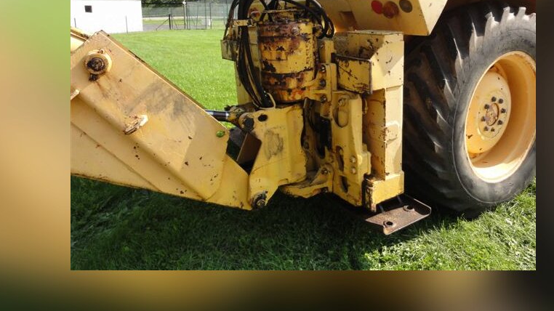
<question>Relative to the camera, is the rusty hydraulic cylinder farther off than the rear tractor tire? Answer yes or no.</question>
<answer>no</answer>
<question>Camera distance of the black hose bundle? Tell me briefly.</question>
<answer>Looks like 3.20 meters.</answer>
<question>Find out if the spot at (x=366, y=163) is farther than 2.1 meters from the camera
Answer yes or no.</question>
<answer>yes</answer>
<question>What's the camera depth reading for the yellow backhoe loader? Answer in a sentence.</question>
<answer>That's 3.07 meters.</answer>
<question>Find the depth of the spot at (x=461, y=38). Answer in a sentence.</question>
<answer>The depth is 3.28 meters.</answer>
